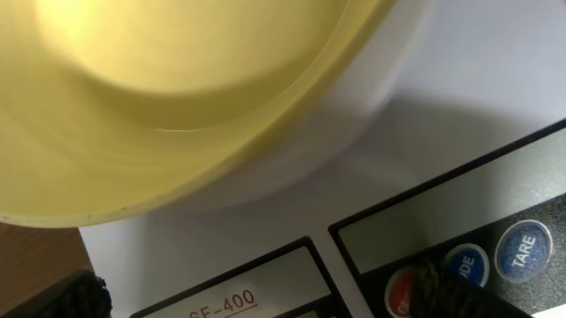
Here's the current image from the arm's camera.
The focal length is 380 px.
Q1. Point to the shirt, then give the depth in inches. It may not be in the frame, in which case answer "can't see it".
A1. can't see it

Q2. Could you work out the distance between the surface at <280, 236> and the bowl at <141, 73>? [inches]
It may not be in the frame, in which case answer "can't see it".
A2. 2.3 inches or so.

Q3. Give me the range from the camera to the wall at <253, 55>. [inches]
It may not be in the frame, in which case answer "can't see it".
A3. can't see it

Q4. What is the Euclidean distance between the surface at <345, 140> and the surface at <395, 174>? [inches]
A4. The distance is about 0.6 inches.

